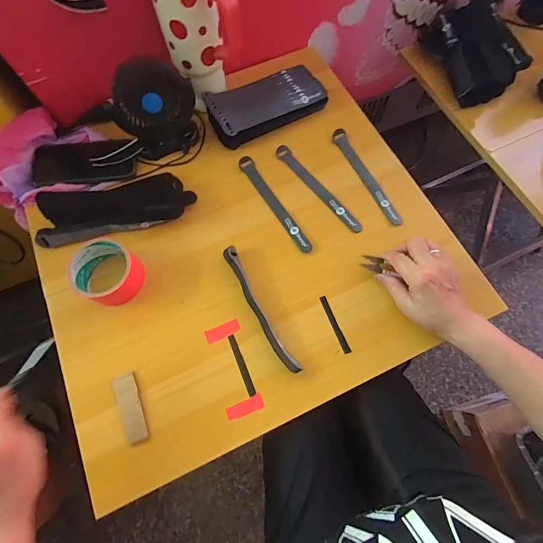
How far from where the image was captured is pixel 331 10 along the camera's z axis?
0.598m

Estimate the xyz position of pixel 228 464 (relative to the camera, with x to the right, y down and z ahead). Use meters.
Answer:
(-0.118, 0.528, 0.877)

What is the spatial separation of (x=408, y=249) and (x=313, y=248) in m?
0.133

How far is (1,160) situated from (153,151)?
238 mm

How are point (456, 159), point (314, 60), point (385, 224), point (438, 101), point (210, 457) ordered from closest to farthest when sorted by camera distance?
point (210, 457)
point (385, 224)
point (314, 60)
point (438, 101)
point (456, 159)

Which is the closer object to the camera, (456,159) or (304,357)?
(304,357)

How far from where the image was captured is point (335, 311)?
1.500 ft

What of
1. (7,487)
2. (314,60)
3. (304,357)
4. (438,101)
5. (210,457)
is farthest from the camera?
(438,101)

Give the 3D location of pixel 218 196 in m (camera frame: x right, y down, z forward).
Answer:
(-0.086, -0.123, 0.526)

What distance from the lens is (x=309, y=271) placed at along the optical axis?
0.475 metres

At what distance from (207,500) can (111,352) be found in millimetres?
669

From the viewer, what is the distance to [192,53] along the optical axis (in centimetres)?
47.9

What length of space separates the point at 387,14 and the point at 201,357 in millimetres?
751

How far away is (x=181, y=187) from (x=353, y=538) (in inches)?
19.92

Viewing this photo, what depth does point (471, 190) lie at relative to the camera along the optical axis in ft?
3.714

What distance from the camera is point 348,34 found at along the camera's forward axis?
0.672 meters

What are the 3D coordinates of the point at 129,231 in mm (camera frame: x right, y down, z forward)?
(-217, -61, 492)

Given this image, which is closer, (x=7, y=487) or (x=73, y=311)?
(x=7, y=487)

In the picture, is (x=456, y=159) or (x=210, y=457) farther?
(x=456, y=159)

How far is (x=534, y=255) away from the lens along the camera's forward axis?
3.617 ft

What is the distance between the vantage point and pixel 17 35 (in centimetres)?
45.9

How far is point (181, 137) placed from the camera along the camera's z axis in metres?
0.550

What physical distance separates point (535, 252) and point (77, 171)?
138.5cm
